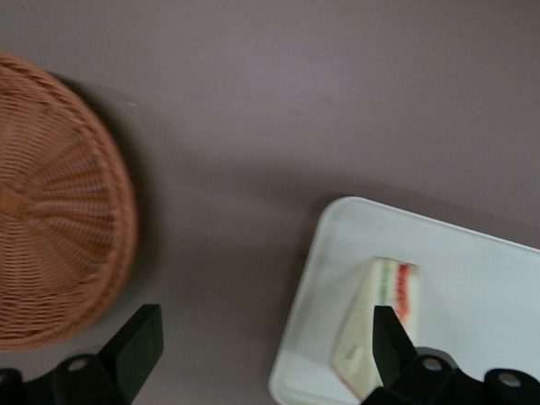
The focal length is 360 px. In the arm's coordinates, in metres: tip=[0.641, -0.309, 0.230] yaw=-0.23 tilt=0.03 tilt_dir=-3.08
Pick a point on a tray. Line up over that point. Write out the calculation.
Tray: at (489, 319)
Where the gripper would land: (289, 207)
Offset right in the image ≈ 0.226 m
Offset up in the image ≈ -0.131 m
Image right, in the arm's axes = (cos(yaw), sin(yaw)) = (cos(-0.23), sin(-0.23)) = (0.974, -0.228)
Image up, in the arm's axes = (-sin(yaw), cos(yaw)) = (0.228, 0.974)
Move = offset right × image right + offset up × image up = 0.226 × (0.974, -0.228) + (-0.131) × (0.228, 0.974) = (0.190, -0.179) m
Goal = tip + move = (0.641, -0.309) + (0.190, -0.179) = (0.831, -0.488) m
Distance to move = √(0.190² + (-0.179)²) = 0.261 m
Already lined up (within 0.02 m)? 0.261 ≥ 0.02, so no
